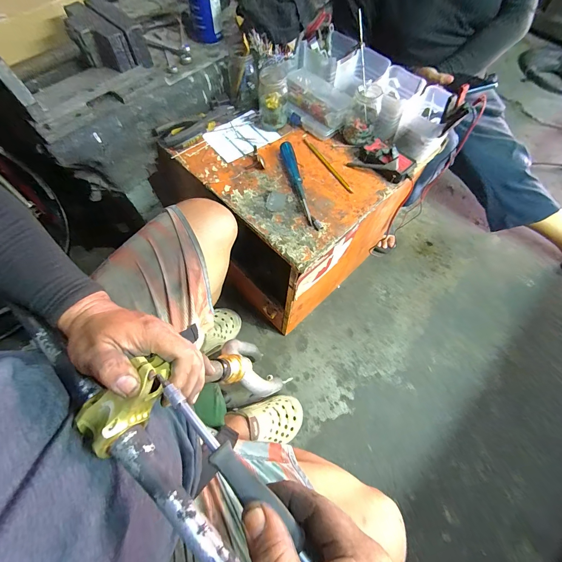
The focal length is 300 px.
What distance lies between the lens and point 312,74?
67.0cm

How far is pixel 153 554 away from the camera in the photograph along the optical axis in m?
0.29

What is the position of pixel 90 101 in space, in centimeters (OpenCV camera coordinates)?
(-36.0, -33.9, 55.8)

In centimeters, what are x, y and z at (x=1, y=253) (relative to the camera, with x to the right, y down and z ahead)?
(-27.9, -2.8, 29.6)

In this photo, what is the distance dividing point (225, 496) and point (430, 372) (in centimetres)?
73.0

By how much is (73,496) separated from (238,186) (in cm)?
51.7

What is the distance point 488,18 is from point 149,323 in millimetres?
1040

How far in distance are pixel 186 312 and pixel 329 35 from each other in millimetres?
688

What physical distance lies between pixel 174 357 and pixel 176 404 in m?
0.05

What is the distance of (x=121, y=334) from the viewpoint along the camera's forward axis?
0.28 metres

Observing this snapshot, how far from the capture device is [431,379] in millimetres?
897

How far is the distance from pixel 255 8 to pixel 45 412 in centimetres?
75.0

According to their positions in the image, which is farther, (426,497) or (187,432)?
(426,497)

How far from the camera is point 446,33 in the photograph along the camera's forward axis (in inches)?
29.80

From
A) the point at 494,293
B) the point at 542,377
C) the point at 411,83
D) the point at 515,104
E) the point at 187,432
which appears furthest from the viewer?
the point at 515,104

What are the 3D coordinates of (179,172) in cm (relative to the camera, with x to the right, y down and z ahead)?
(-25.7, -27.5, 74.8)

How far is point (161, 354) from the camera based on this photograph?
11.23 inches

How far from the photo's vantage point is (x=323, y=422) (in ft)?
2.80

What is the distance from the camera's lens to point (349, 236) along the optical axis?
630 millimetres

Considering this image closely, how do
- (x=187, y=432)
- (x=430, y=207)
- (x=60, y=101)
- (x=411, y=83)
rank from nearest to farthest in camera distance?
(x=187, y=432) → (x=60, y=101) → (x=411, y=83) → (x=430, y=207)

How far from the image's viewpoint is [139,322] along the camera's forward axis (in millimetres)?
294

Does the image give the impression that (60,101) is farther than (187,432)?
Yes

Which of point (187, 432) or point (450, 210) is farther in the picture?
point (450, 210)
